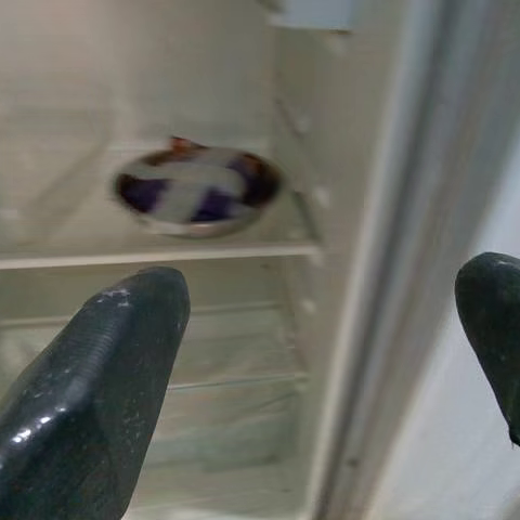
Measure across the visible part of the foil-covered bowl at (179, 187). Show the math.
Real span ≈ 15.1 cm
Opposite edges: (117, 174), (267, 206)
Apparent span = √((267 - 117)² + (206 - 174)²) = 153 px
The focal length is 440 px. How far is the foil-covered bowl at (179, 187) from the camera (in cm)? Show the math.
Depth = focal length · real span / apparent span = 440 · 15.1 / 153 = 43.4 cm
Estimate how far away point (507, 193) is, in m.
0.20
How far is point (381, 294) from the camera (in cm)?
30.8
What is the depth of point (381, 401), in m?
0.35
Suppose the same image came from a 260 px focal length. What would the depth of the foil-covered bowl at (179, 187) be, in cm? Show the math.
Depth = focal length · real span / apparent span = 260 · 15.1 / 153 = 25.7 cm
